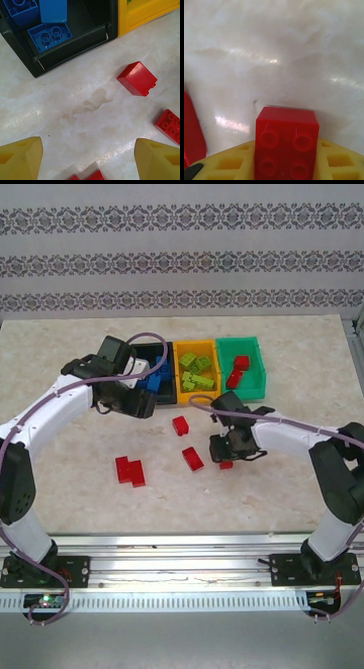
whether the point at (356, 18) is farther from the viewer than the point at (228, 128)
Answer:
no
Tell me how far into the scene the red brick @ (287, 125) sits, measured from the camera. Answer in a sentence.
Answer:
Looking through the camera, the red brick @ (287, 125) is about 3.1 inches away.
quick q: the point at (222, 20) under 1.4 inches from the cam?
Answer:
no
